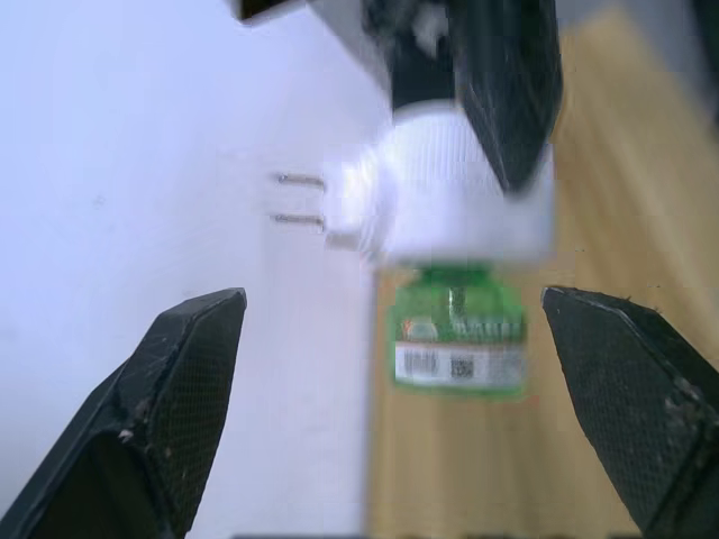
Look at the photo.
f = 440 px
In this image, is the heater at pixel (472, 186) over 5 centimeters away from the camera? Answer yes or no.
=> yes
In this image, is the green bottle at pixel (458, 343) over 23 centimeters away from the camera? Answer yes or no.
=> no
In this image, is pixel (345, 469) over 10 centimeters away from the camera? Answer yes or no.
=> yes
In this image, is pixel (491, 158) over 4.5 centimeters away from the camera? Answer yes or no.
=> yes
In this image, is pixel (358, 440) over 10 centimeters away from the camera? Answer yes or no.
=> yes
